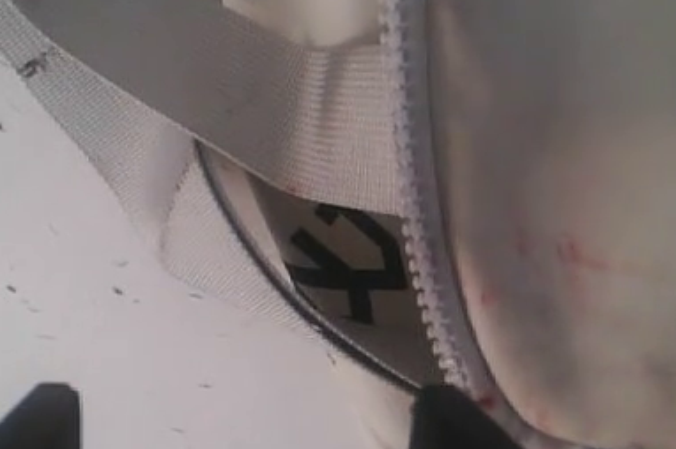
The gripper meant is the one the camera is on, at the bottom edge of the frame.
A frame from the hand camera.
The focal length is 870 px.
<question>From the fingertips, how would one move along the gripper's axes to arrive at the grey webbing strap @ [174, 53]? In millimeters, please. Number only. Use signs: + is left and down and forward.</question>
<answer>+19, -29, +127</answer>
